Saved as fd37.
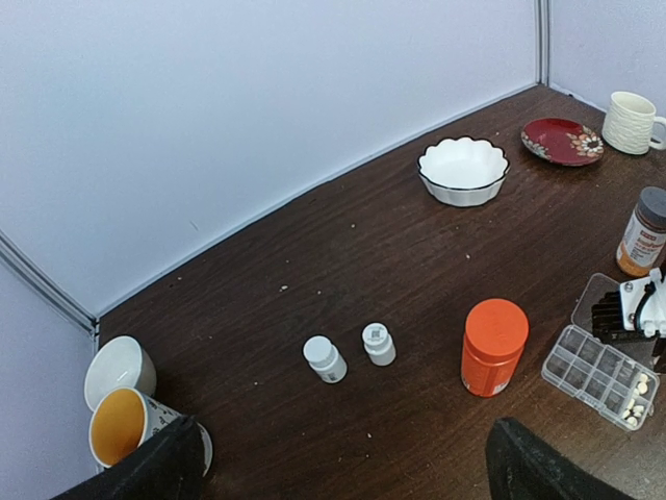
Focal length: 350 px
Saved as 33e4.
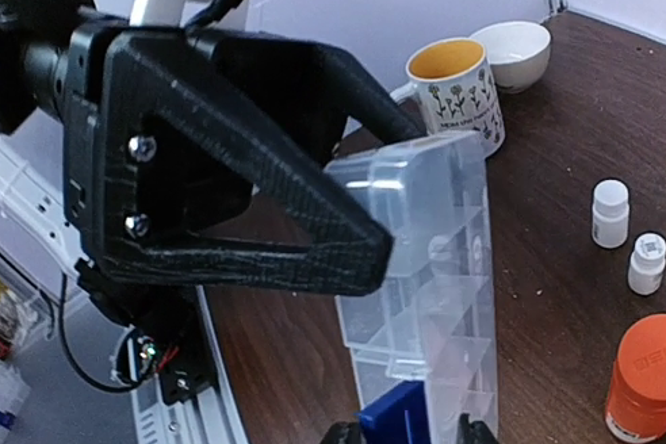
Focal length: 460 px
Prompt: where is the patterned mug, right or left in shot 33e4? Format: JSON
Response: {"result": "right"}

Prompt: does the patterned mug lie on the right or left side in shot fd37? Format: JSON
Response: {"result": "left"}

